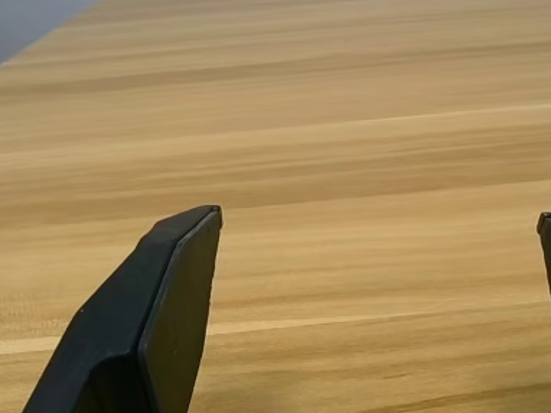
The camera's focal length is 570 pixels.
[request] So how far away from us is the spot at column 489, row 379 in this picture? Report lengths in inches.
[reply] About 5.9 in
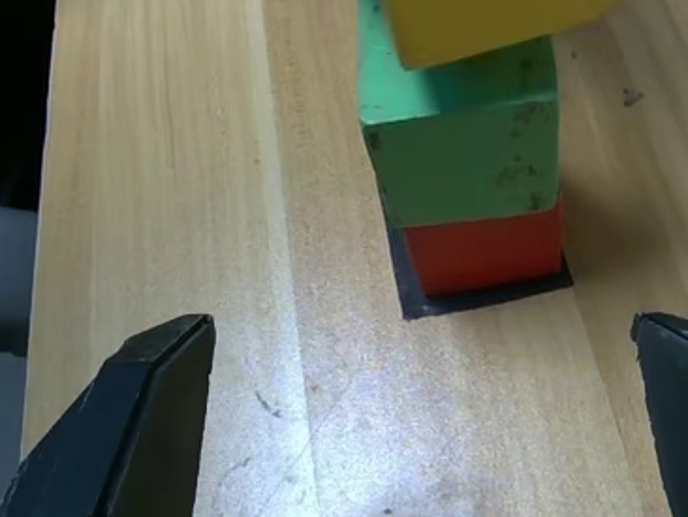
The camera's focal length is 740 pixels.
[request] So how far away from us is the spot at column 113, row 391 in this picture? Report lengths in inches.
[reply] About 3.7 in
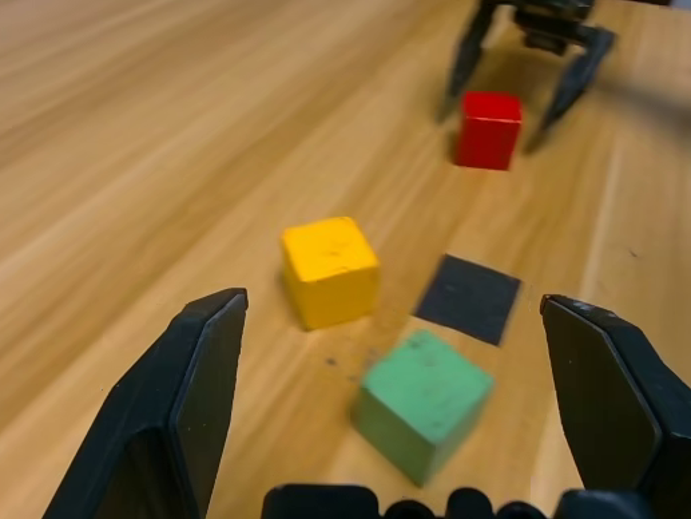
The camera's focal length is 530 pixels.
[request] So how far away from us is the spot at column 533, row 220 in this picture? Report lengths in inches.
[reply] About 13.6 in
